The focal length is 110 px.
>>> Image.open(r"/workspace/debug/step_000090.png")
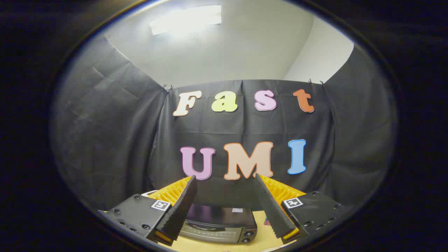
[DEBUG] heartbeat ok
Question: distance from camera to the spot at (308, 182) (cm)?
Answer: Looking through the camera, the spot at (308, 182) is about 65.8 cm away.

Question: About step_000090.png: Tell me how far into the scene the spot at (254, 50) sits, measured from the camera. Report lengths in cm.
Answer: The spot at (254, 50) is at a depth of 188.6 cm.

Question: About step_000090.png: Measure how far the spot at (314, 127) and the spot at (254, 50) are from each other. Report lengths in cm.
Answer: As the crow flies, the spot at (314, 127) to the spot at (254, 50) is 227.8 cm.

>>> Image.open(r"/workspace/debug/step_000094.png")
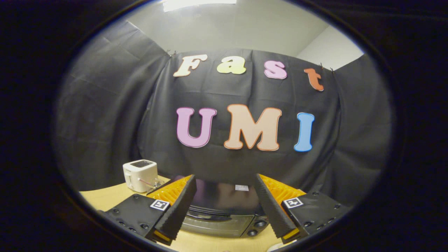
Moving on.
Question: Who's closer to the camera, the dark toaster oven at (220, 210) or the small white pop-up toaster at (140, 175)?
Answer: Of the small white pop-up toaster at (140, 175) and the dark toaster oven at (220, 210), the one nearer the lens is the dark toaster oven.

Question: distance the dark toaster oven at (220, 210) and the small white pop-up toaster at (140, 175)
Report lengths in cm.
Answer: The actual distance between the dark toaster oven at (220, 210) and the small white pop-up toaster at (140, 175) is close to 43.2 cm.

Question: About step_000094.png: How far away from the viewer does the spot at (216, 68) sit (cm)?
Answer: The distance from the camera to the spot at (216, 68) is 83.0 cm.

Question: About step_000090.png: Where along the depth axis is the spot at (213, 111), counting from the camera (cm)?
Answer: Along the camera's viewing axis, the spot at (213, 111) is 101.0 cm out.

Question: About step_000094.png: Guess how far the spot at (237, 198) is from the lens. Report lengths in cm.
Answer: The z-distance from the camera to the spot at (237, 198) is 30.9 cm.

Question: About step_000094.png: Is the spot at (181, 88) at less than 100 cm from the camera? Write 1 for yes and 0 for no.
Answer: 1

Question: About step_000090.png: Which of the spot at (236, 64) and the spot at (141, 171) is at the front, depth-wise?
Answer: For the spot at (236, 64) versus the spot at (141, 171), closer to the camera is the spot at (141, 171).

